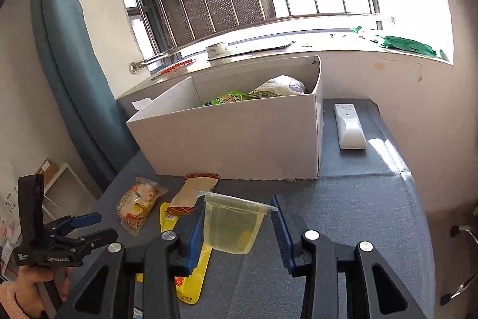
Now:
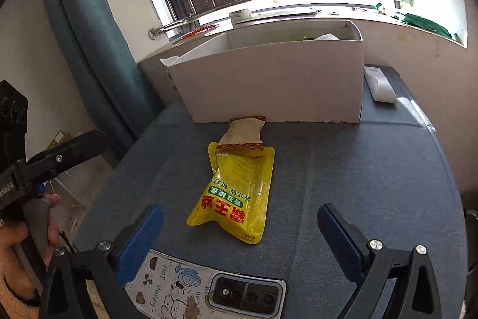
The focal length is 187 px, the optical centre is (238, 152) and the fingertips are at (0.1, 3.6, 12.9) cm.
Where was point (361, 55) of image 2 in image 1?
[314, 109]
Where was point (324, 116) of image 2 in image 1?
[279, 173]
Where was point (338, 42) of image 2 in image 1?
[290, 98]
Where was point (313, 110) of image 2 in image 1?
[267, 167]
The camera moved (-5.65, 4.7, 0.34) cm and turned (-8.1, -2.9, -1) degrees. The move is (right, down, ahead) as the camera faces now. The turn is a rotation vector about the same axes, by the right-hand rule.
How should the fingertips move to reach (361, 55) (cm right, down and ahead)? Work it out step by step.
In image 1: (314, 109)
Lens distortion: too large to triangulate
Estimated depth ~ 15.8 cm
Right of the camera ~ 14.0 cm
Down from the camera ~ -11.1 cm
Offset = (right, down, depth) - fingertips = (14.0, -11.1, 15.8) - (0.1, 3.6, 12.9) = (13.9, -14.7, 2.9) cm
Would closing now pinch that exact spot? no
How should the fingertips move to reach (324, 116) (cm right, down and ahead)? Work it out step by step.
In image 1: (279, 173)
Lens distortion: too large to triangulate
Estimated depth ~ 23.9 cm
Right of the camera ~ 12.1 cm
Down from the camera ~ -5.0 cm
Offset = (right, down, depth) - fingertips = (12.1, -5.0, 23.9) - (0.1, 3.6, 12.9) = (12.0, -8.6, 11.0) cm
Would closing now pinch that exact spot? no
